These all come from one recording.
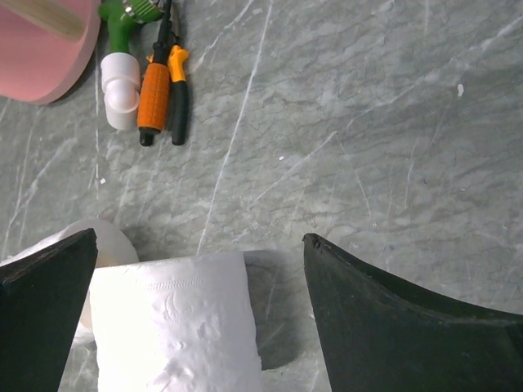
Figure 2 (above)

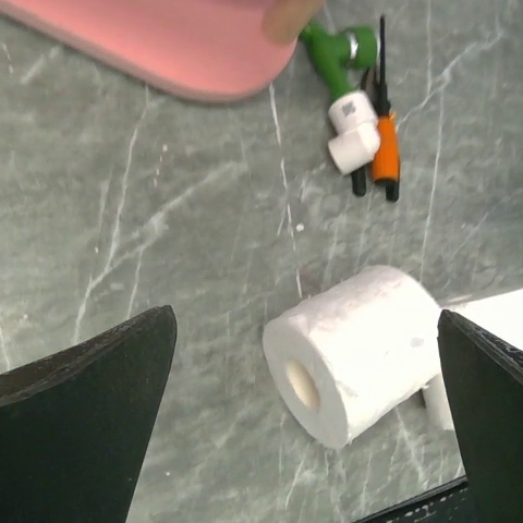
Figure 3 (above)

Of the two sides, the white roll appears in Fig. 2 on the left.
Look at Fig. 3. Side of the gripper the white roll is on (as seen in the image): right
